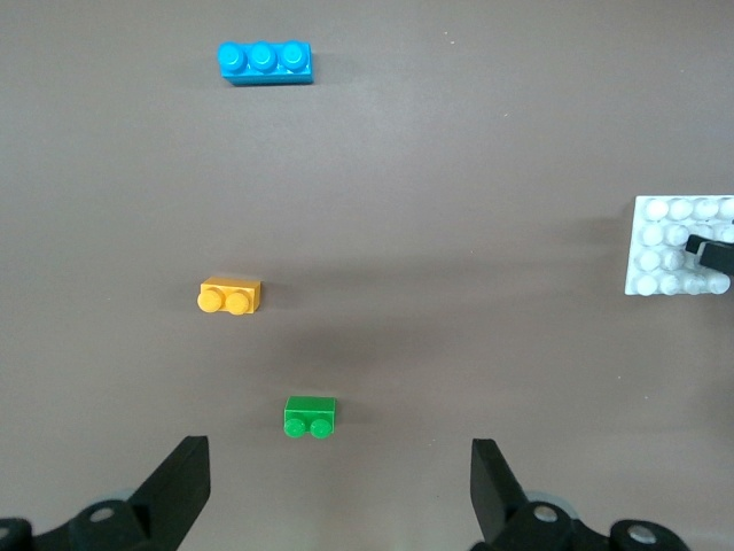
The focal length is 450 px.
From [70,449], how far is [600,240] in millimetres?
754

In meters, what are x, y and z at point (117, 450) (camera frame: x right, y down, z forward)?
(-0.345, 0.232, 0.601)

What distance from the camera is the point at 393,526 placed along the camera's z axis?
2.124 ft

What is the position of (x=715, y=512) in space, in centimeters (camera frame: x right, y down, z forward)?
(51.8, 34.9, 66.6)

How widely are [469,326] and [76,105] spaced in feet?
1.757

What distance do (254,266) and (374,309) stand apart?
16.0cm

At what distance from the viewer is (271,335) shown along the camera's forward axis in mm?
572

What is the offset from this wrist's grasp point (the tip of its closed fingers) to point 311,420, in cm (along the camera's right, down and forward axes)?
(-6.4, 11.4, 39.4)

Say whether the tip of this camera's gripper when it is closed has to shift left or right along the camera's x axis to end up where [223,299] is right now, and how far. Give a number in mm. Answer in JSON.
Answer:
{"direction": "left", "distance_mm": 161}

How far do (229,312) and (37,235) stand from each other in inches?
9.62

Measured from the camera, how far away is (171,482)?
0.398ft

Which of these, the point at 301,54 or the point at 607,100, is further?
the point at 607,100

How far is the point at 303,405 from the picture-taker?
0.574 meters

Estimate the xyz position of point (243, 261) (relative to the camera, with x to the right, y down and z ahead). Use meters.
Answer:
(-0.156, -0.024, 0.548)

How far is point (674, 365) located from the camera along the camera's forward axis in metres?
0.606

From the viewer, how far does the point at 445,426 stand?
2.008 feet

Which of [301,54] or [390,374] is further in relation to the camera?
[390,374]

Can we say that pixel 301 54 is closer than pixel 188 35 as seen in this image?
Yes

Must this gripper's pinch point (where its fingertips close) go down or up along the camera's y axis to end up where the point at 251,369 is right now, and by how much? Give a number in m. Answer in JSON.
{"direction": "down", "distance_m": 0.054}

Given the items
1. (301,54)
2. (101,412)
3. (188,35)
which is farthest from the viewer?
(101,412)

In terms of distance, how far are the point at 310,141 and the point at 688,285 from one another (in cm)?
51.5

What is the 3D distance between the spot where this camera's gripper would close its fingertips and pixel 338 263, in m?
0.399

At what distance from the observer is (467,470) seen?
2.066ft

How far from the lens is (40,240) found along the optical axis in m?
0.531

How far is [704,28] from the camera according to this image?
50.7 cm

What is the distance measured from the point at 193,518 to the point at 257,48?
0.435 meters

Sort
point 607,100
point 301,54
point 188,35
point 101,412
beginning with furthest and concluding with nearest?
point 101,412 → point 607,100 → point 188,35 → point 301,54
